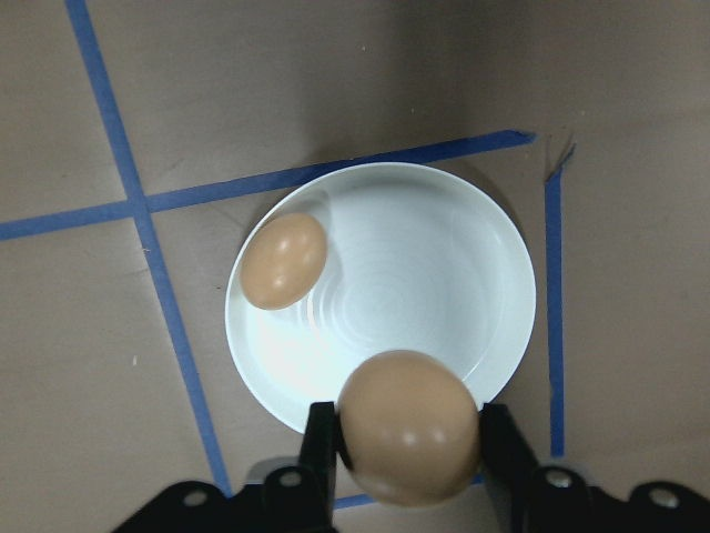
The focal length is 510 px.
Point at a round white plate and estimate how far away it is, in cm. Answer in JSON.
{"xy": [433, 279], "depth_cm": 29.0}
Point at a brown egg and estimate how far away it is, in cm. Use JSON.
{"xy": [409, 429], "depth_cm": 13.3}
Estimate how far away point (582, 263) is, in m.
0.298
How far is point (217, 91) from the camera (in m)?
0.258
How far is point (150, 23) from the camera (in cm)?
24.6
